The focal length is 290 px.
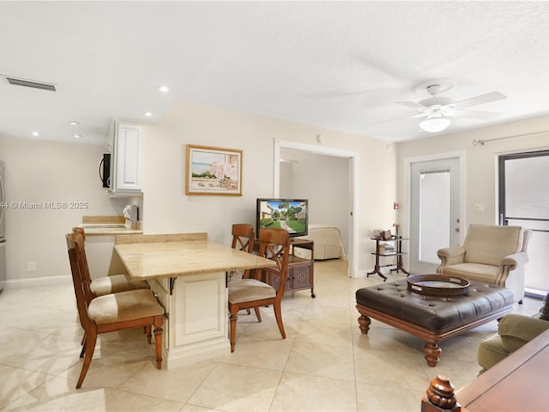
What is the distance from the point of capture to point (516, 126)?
4178 millimetres

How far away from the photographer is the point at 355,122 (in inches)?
173

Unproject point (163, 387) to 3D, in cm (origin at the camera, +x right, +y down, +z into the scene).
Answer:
(-72, 118, 190)

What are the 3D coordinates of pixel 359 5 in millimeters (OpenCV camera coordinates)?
(518, -1229, 1807)

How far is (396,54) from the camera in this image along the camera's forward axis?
7.83ft

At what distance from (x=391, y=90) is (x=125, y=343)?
356 centimetres

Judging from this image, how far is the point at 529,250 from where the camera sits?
415 cm

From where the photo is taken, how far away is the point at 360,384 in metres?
1.96

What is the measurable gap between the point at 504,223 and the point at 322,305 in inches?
120

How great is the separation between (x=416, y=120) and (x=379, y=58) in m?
2.12

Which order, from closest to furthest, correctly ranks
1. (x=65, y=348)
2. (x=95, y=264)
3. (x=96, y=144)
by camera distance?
(x=65, y=348)
(x=95, y=264)
(x=96, y=144)

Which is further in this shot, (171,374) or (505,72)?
(505,72)

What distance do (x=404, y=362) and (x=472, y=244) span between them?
2517 millimetres

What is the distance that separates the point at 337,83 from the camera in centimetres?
297

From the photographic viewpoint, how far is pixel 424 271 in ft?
17.1

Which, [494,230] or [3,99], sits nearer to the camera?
[3,99]

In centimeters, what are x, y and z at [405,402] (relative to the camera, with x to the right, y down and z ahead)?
(79, 118, 178)

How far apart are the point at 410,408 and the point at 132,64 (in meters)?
2.75

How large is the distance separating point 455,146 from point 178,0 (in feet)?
15.6

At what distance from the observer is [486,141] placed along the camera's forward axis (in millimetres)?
4461

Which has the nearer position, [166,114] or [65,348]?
[65,348]

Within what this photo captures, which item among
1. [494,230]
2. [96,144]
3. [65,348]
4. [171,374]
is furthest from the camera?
[96,144]

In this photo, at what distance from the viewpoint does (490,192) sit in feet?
14.5
